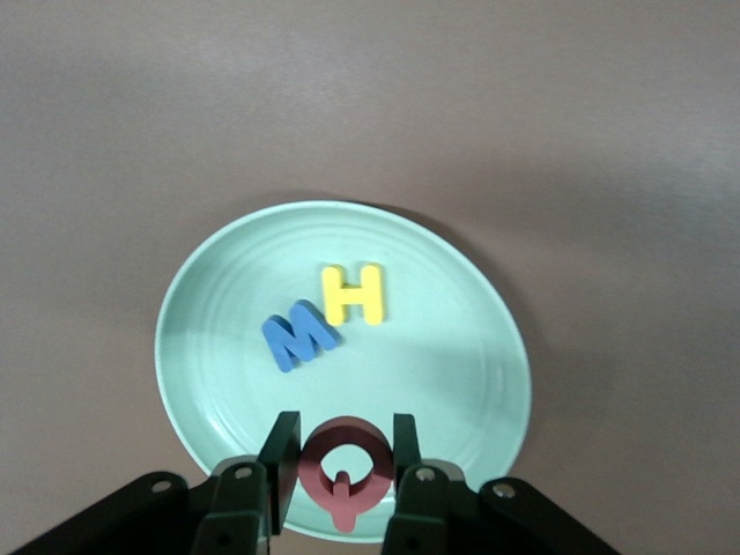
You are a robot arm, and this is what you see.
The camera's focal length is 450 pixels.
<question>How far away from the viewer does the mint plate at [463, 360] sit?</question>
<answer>23.8 centimeters.</answer>
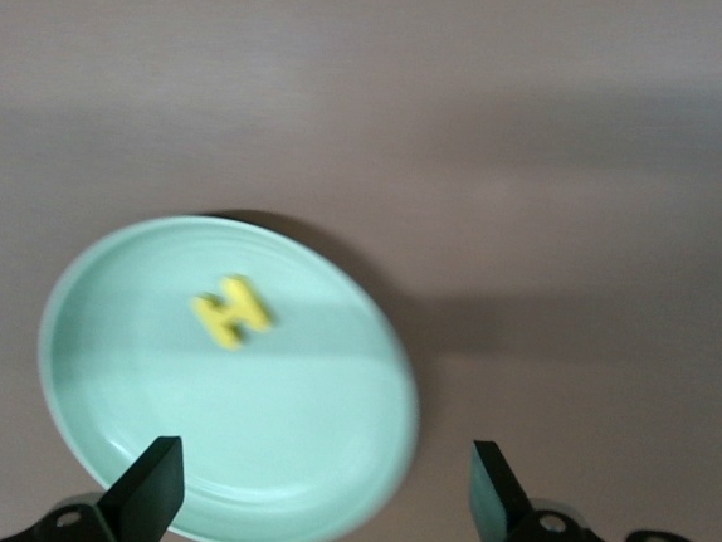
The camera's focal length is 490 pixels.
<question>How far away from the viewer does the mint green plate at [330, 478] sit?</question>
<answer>27.8 centimeters.</answer>
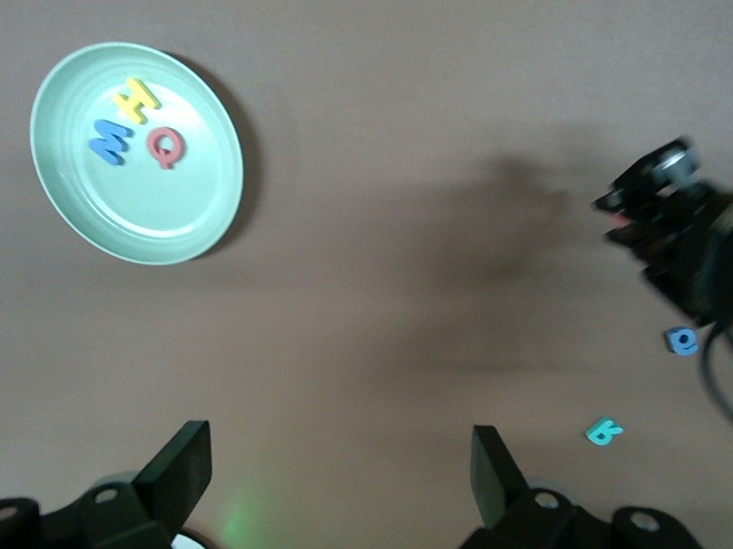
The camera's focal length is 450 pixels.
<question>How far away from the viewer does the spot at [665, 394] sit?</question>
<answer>50.2 centimeters.</answer>
